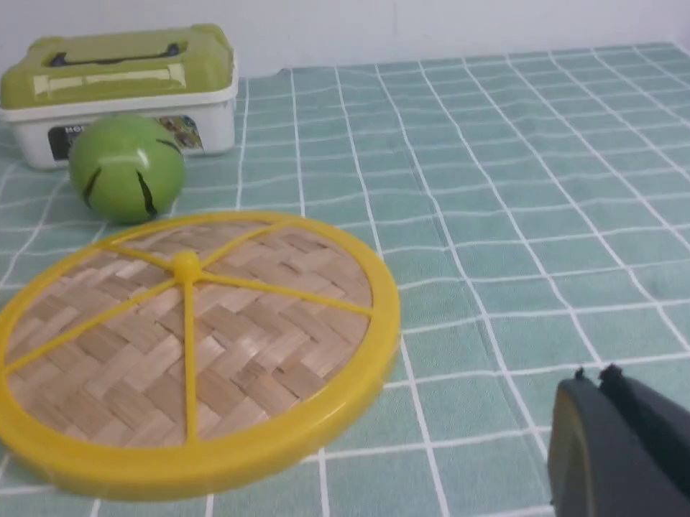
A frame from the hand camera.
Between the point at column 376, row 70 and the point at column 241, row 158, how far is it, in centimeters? 23.3 centimeters
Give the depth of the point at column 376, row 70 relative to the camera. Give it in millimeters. 705 millimeters
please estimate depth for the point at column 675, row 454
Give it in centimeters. 9.5 centimeters
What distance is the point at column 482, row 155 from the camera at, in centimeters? 52.4 centimeters
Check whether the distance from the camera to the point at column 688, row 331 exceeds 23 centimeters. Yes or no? yes
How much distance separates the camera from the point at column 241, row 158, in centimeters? 54.6 centimeters
